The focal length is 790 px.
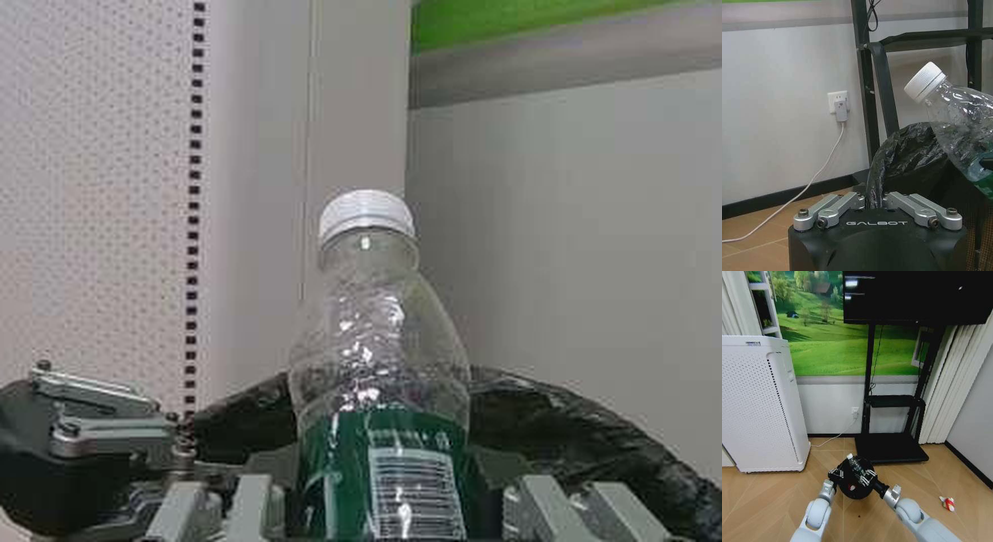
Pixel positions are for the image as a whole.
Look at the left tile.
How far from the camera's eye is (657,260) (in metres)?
0.980

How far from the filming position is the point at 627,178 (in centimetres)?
100.8

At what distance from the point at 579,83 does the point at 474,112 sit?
0.171 metres

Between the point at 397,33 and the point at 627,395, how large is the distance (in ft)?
1.743

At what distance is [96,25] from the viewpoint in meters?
0.855

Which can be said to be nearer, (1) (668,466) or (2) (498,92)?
(1) (668,466)

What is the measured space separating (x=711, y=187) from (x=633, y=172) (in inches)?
3.83

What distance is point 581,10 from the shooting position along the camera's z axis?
1.052m

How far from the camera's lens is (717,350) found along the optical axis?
36.64 inches

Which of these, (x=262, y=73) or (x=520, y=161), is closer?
(x=262, y=73)

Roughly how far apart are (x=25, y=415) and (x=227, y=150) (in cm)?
48.9

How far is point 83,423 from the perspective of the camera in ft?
0.886

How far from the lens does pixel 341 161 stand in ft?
2.787

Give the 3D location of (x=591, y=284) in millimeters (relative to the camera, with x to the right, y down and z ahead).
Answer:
(303, 18, 1044)

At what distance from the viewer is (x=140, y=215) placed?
2.612ft

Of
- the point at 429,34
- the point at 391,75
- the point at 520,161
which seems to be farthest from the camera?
the point at 429,34

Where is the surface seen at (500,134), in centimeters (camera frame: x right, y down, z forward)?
(20.0, -19.5, 114.2)
